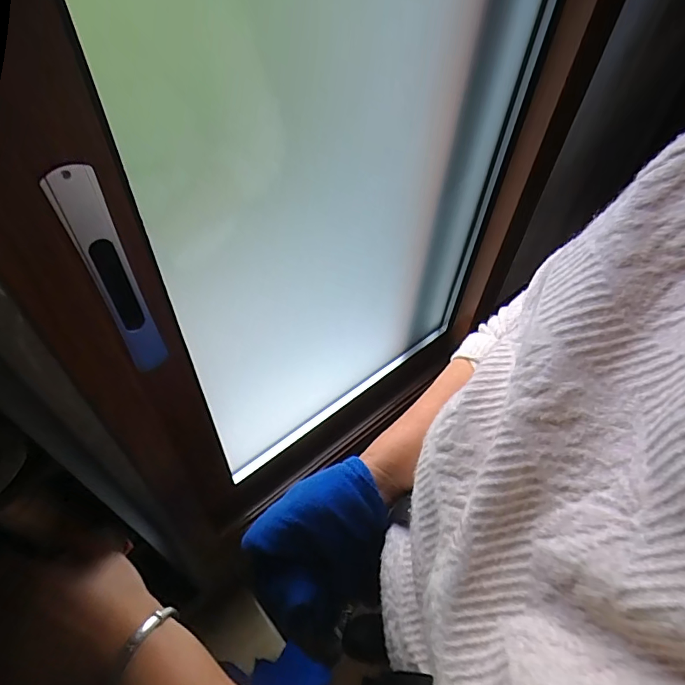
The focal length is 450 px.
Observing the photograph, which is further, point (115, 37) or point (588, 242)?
point (115, 37)

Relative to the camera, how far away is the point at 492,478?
0.659ft

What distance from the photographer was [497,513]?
0.199 meters

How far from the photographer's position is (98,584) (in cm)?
28.5

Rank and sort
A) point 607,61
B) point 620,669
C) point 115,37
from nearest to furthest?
1. point 620,669
2. point 115,37
3. point 607,61

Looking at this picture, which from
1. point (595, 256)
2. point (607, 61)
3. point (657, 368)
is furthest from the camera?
point (607, 61)

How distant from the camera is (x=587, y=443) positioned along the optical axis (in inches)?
7.46

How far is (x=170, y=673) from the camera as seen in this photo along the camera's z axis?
0.839 ft

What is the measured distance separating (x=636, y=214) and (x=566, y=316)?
51 millimetres

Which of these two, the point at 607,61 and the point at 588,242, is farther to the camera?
the point at 607,61

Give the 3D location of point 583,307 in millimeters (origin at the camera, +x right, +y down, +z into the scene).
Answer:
(105, -15, 197)

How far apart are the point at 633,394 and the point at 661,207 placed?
0.080 m

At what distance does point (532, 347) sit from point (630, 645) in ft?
0.380

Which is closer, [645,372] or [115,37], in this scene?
[645,372]

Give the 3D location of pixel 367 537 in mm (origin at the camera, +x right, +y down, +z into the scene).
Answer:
(21, 163, 376)

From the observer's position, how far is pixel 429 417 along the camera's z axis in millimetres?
394

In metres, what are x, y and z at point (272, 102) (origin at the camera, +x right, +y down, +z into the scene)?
(-0.090, -0.308, 0.578)

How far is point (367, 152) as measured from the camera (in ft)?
2.112

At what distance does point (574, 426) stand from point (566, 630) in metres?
0.078

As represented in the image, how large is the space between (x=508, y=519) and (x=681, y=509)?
0.071 m

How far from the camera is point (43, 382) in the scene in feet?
0.969

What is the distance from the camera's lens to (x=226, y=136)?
59.5 cm

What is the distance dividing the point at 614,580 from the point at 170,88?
631 millimetres
